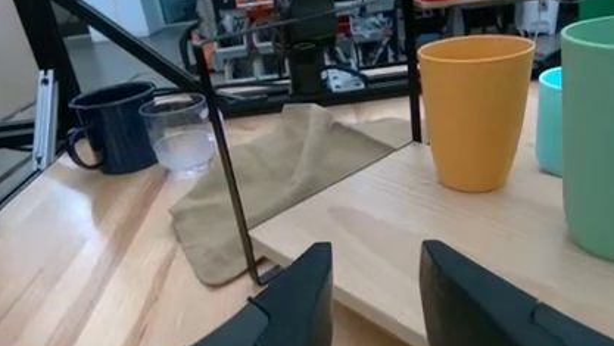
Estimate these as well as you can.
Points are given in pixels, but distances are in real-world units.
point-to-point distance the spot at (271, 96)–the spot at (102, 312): 44.7 centimetres
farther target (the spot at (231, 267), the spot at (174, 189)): the spot at (174, 189)
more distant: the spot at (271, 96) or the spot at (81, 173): the spot at (271, 96)
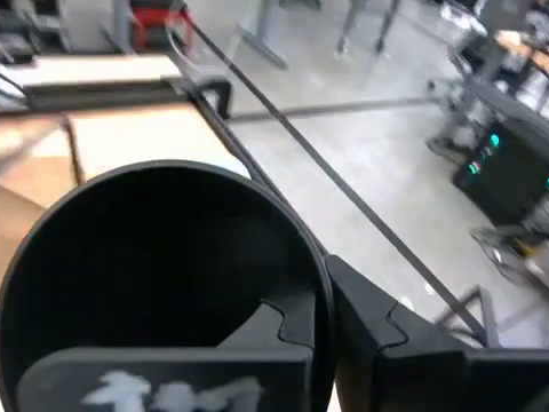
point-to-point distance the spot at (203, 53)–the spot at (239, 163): 240.3 centimetres
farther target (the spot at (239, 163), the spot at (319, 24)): the spot at (319, 24)
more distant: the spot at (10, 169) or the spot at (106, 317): the spot at (10, 169)
